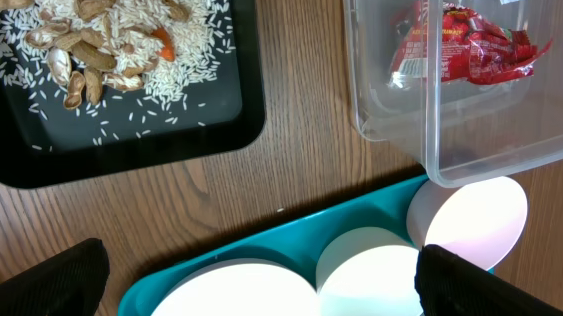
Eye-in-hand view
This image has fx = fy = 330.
[request] Estimate the left/right move needed to align the gripper with the black tray at <3, 129>. Use centimetres. Answer in JSON. Use signs: + is right.
[reply] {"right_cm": -17.9}
[request] Work out how far the gripper fingertips are from the red wrapper at <489, 52>. Use centimetres. Answer in JSON.
[reply] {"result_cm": 29.6}
